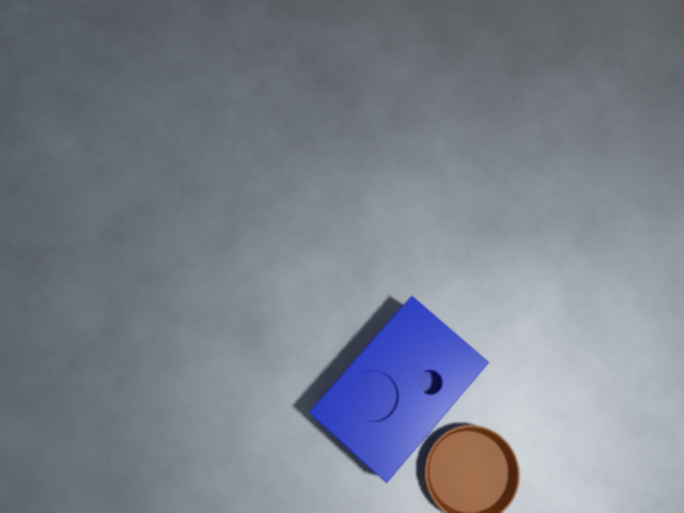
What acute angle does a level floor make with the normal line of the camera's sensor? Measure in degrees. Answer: 78°.
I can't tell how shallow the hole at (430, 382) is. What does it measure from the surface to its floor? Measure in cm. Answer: 2.0 cm.
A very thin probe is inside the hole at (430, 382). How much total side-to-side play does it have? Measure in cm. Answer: 1.4 cm.
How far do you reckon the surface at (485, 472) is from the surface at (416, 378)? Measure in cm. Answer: 8.1 cm.
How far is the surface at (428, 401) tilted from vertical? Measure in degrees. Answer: 90°.
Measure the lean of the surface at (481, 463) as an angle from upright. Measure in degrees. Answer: 90°.
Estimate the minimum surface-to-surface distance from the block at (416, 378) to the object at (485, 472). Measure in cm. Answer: 0.8 cm.
